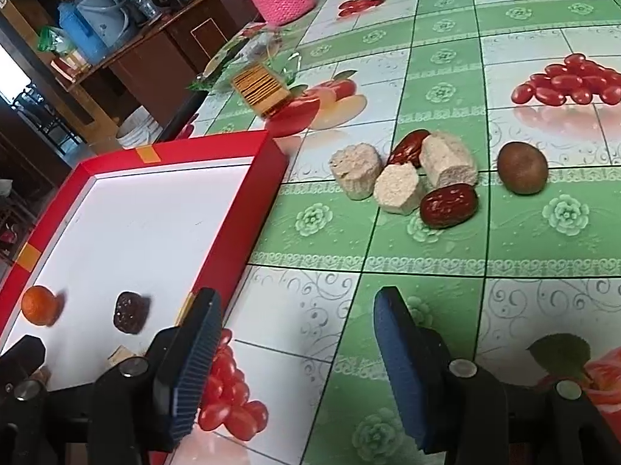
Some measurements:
Input: For the longest reach from an image edge to the red date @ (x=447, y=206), should the arm enter from the left or right edge?
Output: left
Input: Scanning this image left to right, as in English, would you reach the red date before or after the centre?
Output: after
Input: Which way should the round brown fruit @ (x=521, y=165) slide to reach the nearer side edge of the photo, left or right?
Output: right
